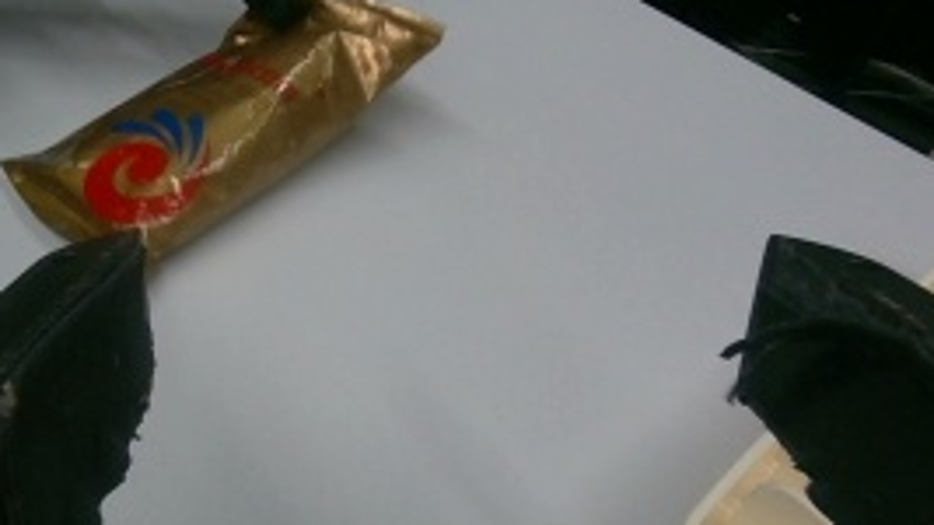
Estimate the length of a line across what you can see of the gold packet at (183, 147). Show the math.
Real size ≈ 18.8 cm
Endpoints: (54, 226), (410, 11)
Apparent size = √((410 - 54)² + (226 - 11)²) = 416 px
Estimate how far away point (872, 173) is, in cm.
42.6
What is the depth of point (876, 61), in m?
1.830
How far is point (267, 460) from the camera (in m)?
0.249
